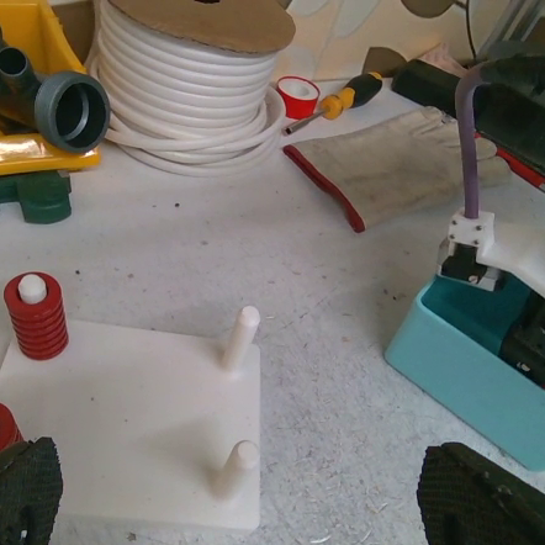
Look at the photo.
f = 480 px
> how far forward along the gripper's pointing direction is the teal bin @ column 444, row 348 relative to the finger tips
20 centimetres
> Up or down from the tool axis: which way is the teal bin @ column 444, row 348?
Down
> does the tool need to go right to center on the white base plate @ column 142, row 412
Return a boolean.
False
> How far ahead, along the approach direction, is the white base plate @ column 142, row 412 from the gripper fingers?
16 centimetres
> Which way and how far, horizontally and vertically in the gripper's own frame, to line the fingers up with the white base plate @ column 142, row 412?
Left by 6 centimetres / down by 11 centimetres
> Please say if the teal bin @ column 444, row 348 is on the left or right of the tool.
Right
